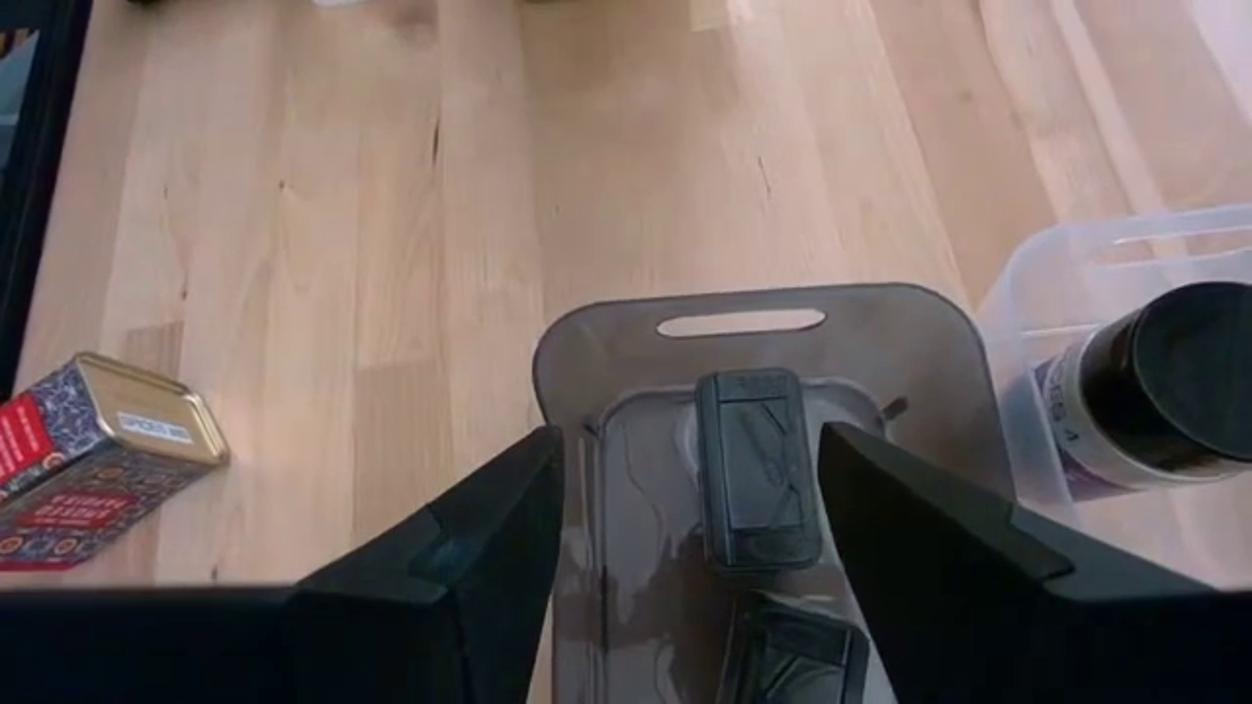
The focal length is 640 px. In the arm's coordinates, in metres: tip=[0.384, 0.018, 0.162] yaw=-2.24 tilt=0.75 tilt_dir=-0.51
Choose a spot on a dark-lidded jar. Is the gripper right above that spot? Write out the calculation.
Dark-lidded jar: at (1145, 382)
Going straight down, the gripper lands at: (697, 520)
Gap right in the picture ≈ 0.107 m
Gap up in the picture ≈ 0.027 m
Picture right, in the arm's axes = (cos(yaw), sin(yaw)) = (cos(-2.24), sin(-2.24)) = (-0.620, -0.784)
Picture up, in the arm's axes = (-sin(yaw), cos(yaw)) = (0.784, -0.620)
Move = gap right * picture right + gap up * picture up = 0.107 * (-0.620, -0.784) + 0.027 * (0.784, -0.620) = (-0.045, -0.101) m
Goal = tip + move = (0.384, 0.018) + (-0.045, -0.101) = (0.339, -0.083) m
Distance to move = sqrt((-0.045)^2 + (-0.101)^2) = 0.111 m
Lined up (within 0.02 m)? 0.111 >= 0.02, so no
